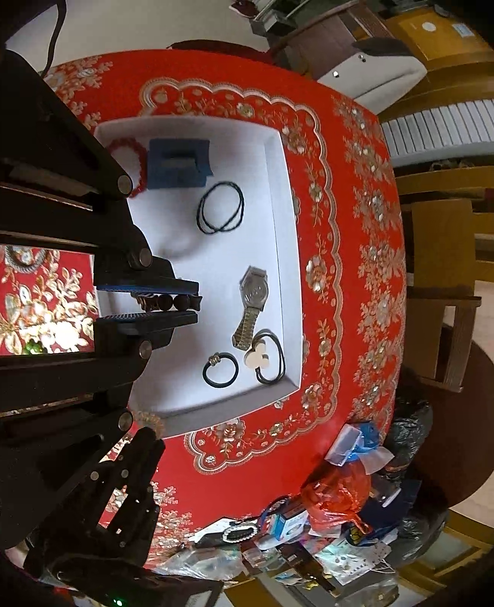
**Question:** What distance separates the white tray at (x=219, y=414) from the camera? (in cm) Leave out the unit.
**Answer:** 25.9

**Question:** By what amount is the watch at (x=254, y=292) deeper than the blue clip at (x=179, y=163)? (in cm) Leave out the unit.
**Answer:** 6.4

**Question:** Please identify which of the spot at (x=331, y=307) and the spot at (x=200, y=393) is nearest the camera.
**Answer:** spot at (x=200, y=393)

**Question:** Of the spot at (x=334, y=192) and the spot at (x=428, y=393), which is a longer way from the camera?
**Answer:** spot at (x=428, y=393)

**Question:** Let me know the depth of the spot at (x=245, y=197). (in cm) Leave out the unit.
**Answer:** 25.5

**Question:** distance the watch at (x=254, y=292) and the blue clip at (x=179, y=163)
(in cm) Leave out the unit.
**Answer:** 16.1

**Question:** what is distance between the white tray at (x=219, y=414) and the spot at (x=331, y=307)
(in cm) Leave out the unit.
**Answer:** 22.3

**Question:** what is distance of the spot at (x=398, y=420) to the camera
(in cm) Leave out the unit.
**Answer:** 61.4

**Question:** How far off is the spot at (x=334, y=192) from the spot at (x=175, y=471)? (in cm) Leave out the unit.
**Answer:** 48.7

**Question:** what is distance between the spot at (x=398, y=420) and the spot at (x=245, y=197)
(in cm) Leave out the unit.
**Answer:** 84.5

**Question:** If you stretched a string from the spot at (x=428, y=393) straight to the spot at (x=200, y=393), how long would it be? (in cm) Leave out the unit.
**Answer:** 93.4

